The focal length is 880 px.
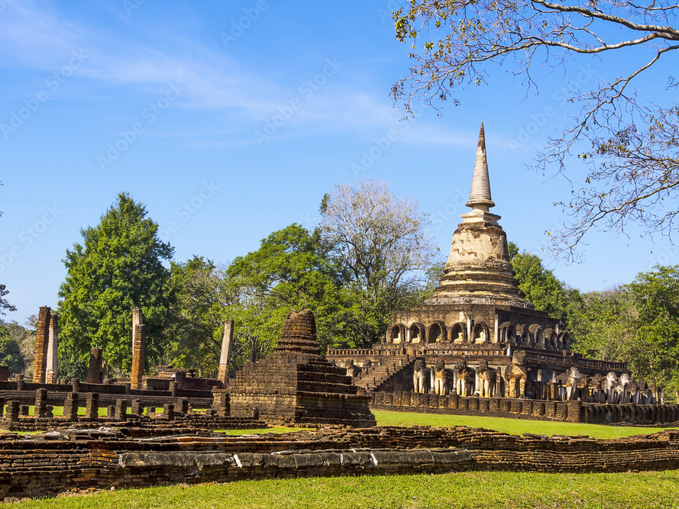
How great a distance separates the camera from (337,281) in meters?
49.5

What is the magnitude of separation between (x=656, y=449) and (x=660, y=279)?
2959 centimetres

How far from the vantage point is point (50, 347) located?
3039cm

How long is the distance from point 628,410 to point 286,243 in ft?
73.1

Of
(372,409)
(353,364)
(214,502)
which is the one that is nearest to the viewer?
(214,502)

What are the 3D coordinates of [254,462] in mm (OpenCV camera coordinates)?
(-1094, 2680, 11292)

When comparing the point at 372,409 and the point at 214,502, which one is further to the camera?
the point at 372,409

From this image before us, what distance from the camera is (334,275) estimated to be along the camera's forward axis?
4894cm

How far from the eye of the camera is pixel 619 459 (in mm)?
16156

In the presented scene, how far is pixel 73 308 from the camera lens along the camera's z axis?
4291 cm

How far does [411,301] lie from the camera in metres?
50.1

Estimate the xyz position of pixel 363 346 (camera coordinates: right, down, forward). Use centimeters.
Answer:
(134, 517, 4937)

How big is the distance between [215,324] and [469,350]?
17.2m

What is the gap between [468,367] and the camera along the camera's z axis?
34.2 meters

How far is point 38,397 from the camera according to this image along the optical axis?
18.8 metres

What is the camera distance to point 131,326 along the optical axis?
42.4 m

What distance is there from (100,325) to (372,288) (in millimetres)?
15038

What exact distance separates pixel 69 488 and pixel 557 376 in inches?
1084

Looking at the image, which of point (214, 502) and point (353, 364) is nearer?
point (214, 502)

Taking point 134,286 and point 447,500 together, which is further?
point 134,286

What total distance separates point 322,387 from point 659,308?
29.8 m

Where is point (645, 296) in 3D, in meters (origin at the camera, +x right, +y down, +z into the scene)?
(16.67, 2.29, 47.57)

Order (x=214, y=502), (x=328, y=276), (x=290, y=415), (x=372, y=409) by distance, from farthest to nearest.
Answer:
(x=328, y=276) → (x=372, y=409) → (x=290, y=415) → (x=214, y=502)
